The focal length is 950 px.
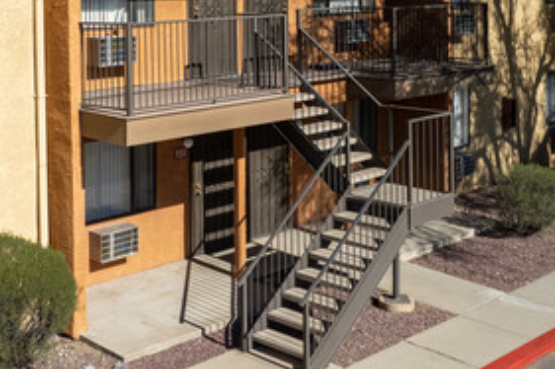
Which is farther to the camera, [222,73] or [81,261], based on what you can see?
[222,73]

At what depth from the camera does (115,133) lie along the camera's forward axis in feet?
36.1

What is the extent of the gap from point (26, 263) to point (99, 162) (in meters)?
3.43

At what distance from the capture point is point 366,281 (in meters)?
11.6

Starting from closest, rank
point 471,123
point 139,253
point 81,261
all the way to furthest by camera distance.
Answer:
point 81,261
point 139,253
point 471,123

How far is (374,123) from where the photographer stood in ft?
58.1

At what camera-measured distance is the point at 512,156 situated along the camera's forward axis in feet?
68.6

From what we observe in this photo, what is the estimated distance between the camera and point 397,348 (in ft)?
38.4

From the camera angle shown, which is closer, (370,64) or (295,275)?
(295,275)

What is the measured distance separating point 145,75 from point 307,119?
2.48 metres

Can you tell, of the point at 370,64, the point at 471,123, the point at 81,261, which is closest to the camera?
the point at 81,261

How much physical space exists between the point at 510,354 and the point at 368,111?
687 cm

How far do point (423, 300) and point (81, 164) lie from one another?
16.5 feet

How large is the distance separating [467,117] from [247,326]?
919 cm

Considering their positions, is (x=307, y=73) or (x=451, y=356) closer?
(x=451, y=356)

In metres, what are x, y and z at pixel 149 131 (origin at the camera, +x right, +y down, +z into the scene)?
(-1.52, -0.63, 11.11)

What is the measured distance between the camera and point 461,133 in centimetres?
1930

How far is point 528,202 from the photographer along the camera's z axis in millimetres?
16178

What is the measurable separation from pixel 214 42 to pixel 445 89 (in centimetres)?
444

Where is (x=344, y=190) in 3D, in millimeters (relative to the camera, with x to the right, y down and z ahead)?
(923, 75, 13525)

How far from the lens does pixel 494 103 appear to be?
20.1 m

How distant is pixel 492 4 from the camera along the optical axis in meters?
19.5

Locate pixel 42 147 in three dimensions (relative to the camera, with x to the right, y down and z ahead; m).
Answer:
(-2.88, -0.46, 11.42)
